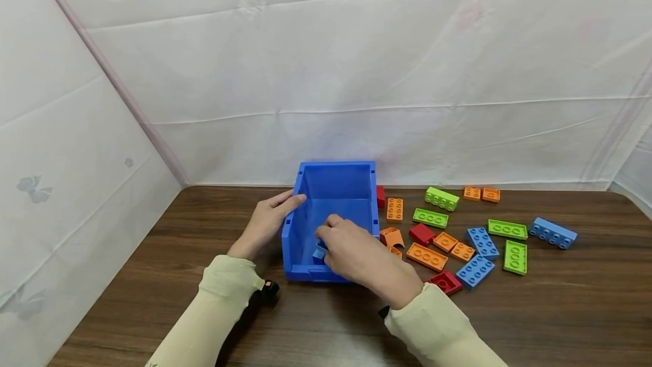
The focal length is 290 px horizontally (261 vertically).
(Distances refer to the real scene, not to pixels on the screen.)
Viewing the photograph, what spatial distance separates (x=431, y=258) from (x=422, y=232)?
0.061m

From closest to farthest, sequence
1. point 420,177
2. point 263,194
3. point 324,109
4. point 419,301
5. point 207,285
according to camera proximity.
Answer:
1. point 419,301
2. point 207,285
3. point 324,109
4. point 420,177
5. point 263,194

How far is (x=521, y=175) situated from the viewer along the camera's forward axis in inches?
24.15

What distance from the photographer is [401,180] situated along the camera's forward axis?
2.161ft

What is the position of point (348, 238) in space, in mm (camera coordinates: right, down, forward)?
(29, 78, 379)

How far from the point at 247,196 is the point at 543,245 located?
61.4 centimetres

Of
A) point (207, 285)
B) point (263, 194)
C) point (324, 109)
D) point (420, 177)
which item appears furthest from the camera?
point (263, 194)

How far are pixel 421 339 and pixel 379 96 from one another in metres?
0.423

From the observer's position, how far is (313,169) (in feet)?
1.954

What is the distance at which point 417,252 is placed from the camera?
0.526 meters

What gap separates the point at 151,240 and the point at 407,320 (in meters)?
0.536

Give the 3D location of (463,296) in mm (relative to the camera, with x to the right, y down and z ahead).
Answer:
(221, 200, 469)

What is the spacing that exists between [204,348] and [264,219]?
0.198 m

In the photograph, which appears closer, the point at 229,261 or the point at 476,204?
the point at 229,261

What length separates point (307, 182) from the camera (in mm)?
613

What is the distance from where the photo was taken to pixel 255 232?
46.0 centimetres

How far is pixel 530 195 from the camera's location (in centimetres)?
62.4

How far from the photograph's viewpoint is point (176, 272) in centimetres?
54.8

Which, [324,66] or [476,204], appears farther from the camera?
[476,204]

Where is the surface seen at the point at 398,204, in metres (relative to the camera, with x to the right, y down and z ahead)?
(0.153, 0.050, 0.619)

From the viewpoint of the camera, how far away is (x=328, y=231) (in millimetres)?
399

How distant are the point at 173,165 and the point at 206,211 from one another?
0.146 metres

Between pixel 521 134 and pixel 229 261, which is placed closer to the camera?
pixel 229 261
